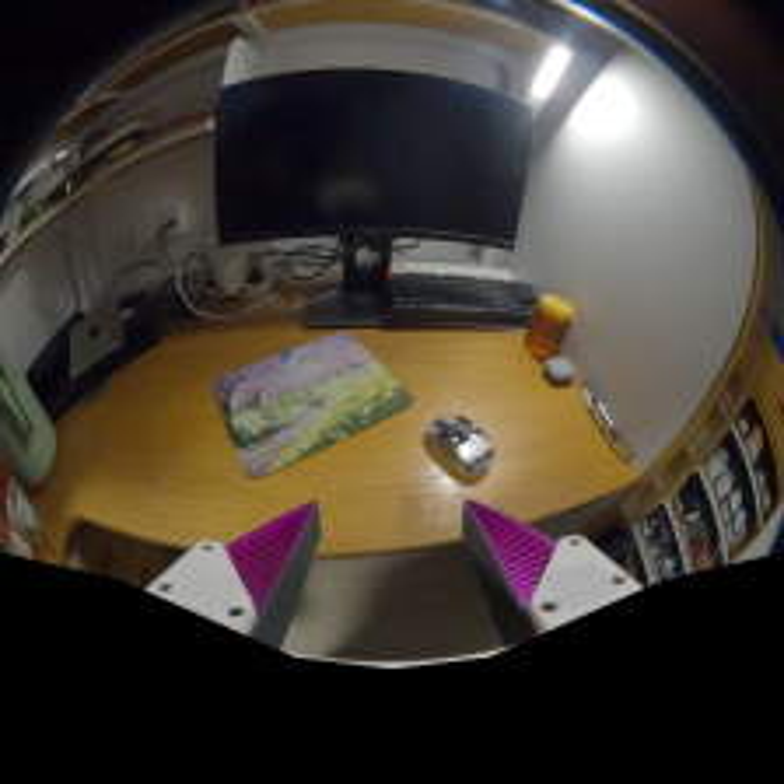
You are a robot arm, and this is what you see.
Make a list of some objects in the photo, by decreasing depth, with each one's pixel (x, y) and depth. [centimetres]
black keyboard: [414, 299], 57.9 cm
white power adapter: [229, 274], 57.5 cm
orange bottle yellow lid: [554, 306], 51.0 cm
floral mouse pad: [278, 411], 42.1 cm
computer mouse: [456, 442], 37.8 cm

